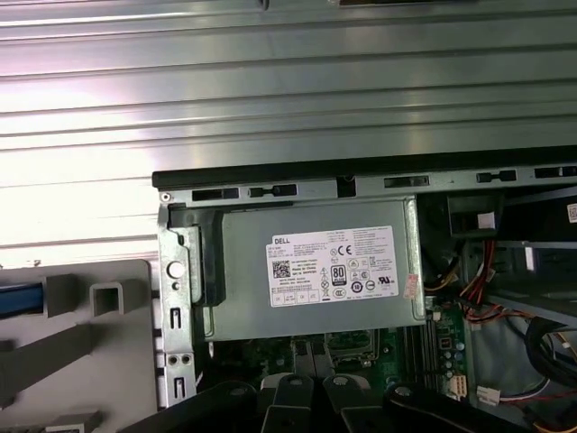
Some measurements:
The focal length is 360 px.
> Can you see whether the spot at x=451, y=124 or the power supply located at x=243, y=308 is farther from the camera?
That's the spot at x=451, y=124.
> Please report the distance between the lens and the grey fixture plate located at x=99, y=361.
The grey fixture plate located at x=99, y=361 sits about 35.8 cm away.
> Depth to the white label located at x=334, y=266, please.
Roughly 21.5 cm from the viewpoint.
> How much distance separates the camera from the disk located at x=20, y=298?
I'd estimate 29.7 cm.
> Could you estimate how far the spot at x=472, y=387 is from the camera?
Somewhere near 35.5 cm.
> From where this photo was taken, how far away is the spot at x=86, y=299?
36.1 cm, roughly.
